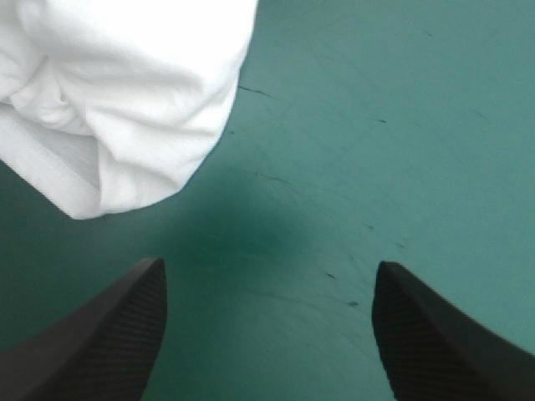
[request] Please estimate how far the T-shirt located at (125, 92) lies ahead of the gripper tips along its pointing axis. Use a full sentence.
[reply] In the pointing direction, the distance still to close between the jaws and the T-shirt located at (125, 92) is 7.5 cm.
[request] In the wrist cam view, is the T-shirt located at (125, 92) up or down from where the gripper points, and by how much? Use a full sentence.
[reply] Viewed through the wrist-mounted camera, the T-shirt located at (125, 92) is displaced vertically from the gripper's boresight by 4.6 cm up.
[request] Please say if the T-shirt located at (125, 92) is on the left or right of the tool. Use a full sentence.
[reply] The lateral correction needed for the T-shirt located at (125, 92) is to the left.
